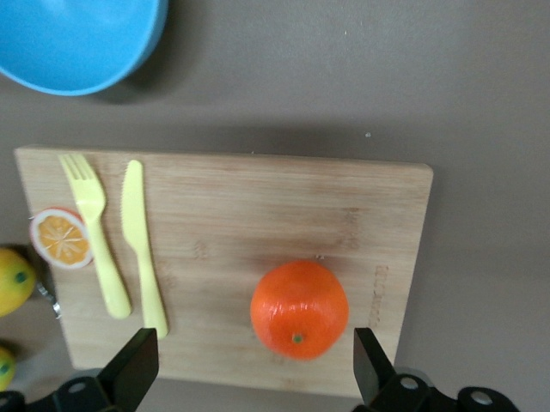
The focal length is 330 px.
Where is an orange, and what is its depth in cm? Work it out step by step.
Location: (298, 305)
Edges: (277, 267), (321, 354)
Apparent size = sqrt((321 - 277)^2 + (354 - 267)^2) = 97 px
Actual size ≈ 7.1 cm
Distance from the camera = focal length * actual size / apparent size = 330 * 7.1 / 97 = 24.2 cm
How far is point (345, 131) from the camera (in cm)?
25.3
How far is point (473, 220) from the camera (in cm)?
26.9
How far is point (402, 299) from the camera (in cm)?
28.6
